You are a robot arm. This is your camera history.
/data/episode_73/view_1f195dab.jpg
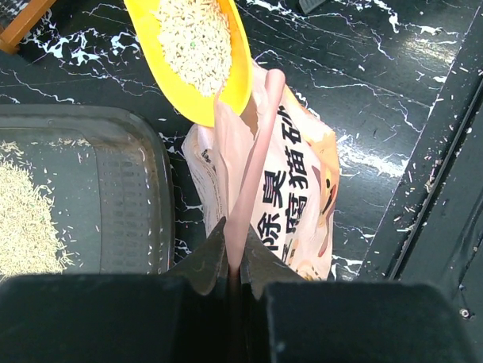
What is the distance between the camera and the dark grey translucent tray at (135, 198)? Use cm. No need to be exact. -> 31 cm.
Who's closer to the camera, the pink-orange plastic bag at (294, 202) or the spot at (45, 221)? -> The pink-orange plastic bag at (294, 202).
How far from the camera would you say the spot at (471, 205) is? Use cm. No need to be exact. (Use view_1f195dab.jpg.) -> 34 cm.
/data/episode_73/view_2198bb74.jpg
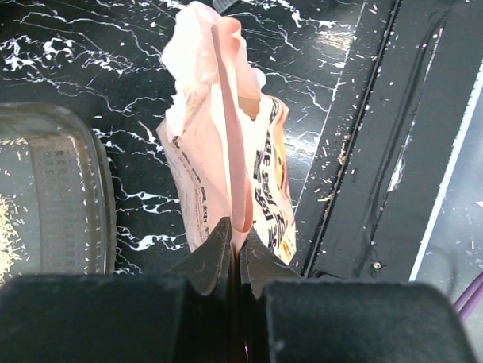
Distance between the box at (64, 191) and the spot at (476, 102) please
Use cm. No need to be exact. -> 50 cm.
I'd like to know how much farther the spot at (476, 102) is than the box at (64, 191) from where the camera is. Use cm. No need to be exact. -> 6 cm.
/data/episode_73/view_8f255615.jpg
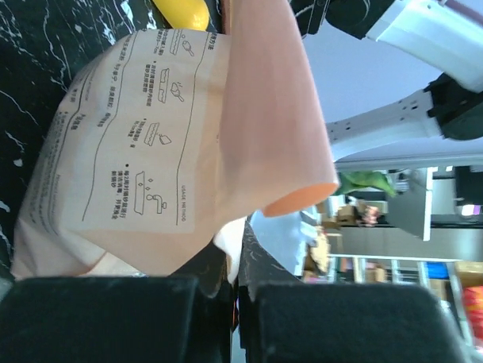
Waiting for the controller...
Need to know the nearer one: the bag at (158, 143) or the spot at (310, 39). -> The bag at (158, 143).
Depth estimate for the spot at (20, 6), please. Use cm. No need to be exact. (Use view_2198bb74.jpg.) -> 42 cm.
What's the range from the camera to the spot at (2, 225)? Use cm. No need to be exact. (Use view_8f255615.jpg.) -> 21 cm.
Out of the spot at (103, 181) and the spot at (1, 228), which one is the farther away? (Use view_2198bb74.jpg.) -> The spot at (1, 228).
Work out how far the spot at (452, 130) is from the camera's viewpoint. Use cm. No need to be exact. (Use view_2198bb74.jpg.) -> 39 cm.
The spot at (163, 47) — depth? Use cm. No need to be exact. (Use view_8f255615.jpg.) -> 23 cm.
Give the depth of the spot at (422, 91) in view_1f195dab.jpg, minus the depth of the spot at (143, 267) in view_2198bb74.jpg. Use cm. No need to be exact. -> -6 cm.
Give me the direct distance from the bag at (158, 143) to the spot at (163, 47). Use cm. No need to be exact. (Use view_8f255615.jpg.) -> 9 cm.
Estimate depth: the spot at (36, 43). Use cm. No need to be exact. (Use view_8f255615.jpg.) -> 24 cm.
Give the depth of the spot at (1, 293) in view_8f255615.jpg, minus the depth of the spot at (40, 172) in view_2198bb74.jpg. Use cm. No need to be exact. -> -12 cm.
